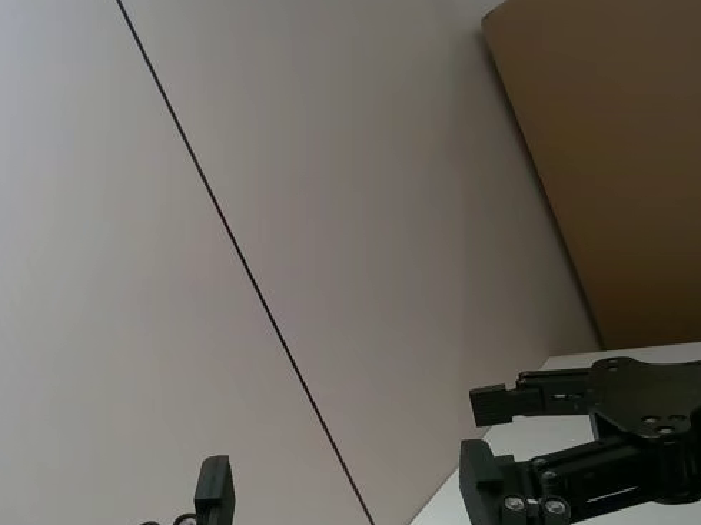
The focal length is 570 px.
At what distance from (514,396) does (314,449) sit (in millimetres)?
322

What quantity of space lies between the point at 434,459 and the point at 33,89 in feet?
1.862

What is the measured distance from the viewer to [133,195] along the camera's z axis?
0.486 meters

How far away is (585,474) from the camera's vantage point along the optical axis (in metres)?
0.189

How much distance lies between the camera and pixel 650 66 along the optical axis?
77.1 centimetres

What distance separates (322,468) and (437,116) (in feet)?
1.685

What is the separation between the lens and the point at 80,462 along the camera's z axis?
0.409 metres

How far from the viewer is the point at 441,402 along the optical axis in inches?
27.74

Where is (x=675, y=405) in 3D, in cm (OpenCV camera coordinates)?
(12.0, 5.3, 21.1)

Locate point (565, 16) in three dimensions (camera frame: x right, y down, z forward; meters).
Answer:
(0.302, -0.346, 0.815)

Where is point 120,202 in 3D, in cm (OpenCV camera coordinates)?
(-19.8, -5.2, 47.8)

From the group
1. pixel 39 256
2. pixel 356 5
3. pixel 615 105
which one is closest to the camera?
pixel 39 256

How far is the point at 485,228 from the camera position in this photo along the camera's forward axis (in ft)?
2.793

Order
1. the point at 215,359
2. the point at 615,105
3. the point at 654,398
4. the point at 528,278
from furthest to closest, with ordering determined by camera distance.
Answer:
the point at 528,278
the point at 615,105
the point at 215,359
the point at 654,398

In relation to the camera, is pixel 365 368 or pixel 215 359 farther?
pixel 365 368

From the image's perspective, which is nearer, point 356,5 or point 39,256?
point 39,256

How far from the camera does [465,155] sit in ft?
2.796

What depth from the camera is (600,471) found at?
0.190 metres

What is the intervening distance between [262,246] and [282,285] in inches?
1.75

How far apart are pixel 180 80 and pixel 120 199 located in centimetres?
14.2

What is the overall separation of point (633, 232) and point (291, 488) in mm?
646

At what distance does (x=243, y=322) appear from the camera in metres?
0.535

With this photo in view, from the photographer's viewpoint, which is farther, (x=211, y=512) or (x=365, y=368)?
(x=365, y=368)
